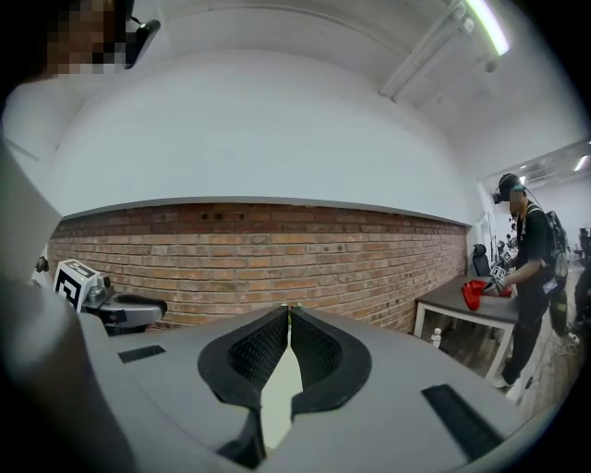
Please report the distance between the lens and point x=402, y=208. -> Around 76 centimetres.
Not the pixel distance, the real one: how far is point x=226, y=178 from point x=243, y=189? -> Around 9 centimetres.
Give me the range from the camera to point x=235, y=315. -> Around 62 centimetres.
How far from the camera would you say point x=379, y=246 is? -> Around 85 centimetres.
Please report how much more distance separates the camera from point x=242, y=213 than from point x=243, y=189. -> Around 13 centimetres.
Compute the depth of point x=226, y=178 in camera coordinates. -> Around 55 centimetres.
I'd like the distance from the camera to point x=200, y=121. -> Around 54 centimetres.
